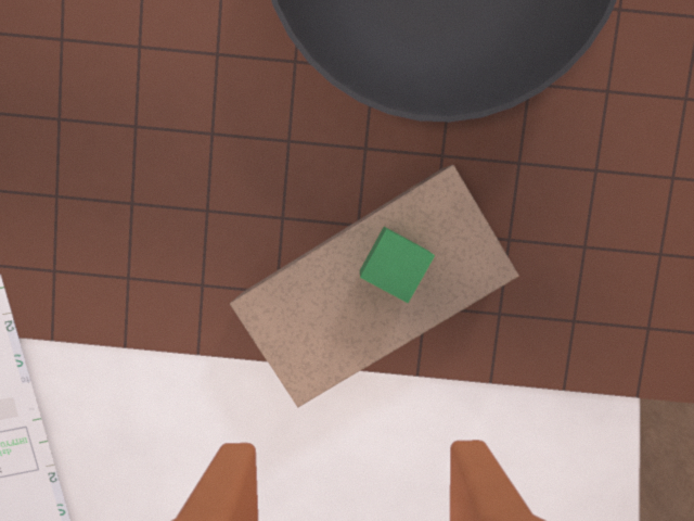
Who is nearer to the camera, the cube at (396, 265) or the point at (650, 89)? cube at (396, 265)
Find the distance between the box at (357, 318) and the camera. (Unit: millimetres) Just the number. 322
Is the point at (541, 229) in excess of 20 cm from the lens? yep
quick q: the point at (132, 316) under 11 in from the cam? nope
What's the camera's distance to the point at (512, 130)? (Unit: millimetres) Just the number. 348
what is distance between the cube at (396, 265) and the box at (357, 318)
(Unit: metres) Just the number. 0.049
